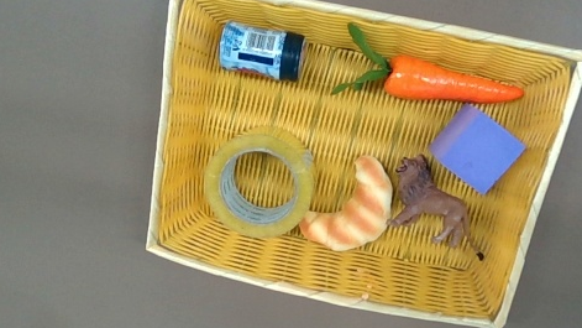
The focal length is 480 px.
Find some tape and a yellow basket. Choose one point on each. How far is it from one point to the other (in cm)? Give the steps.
Tape: at (235, 211), depth ≈ 50.5 cm
Yellow basket: at (402, 275), depth ≈ 53.0 cm
Offset across the image ≈ 19.4 cm
Depth offset = 53.0 - 50.5 = 2.5 cm
Straight-line distance = sqrt(offset across the image^2 + depth offset^2) = sqrt(19.4^2 + 2.5^2) = 19.6 cm
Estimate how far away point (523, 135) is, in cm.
48.8
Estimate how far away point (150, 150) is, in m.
0.538
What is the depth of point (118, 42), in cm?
51.0
